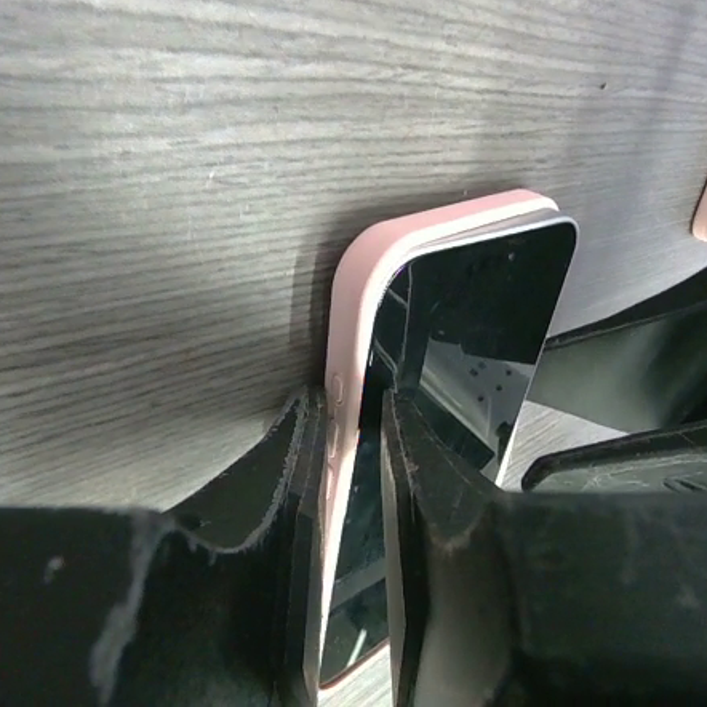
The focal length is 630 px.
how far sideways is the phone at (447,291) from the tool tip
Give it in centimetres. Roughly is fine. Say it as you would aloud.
right: two centimetres
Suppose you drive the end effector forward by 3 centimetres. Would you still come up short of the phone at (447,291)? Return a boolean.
false
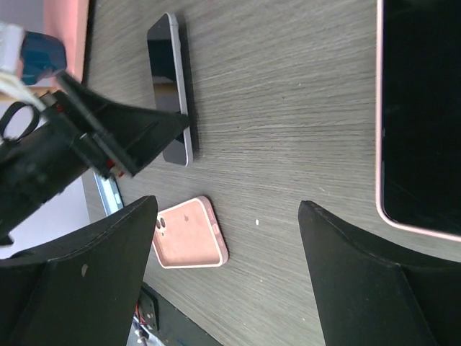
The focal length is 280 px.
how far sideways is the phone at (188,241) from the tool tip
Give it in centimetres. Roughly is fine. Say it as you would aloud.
left: five centimetres
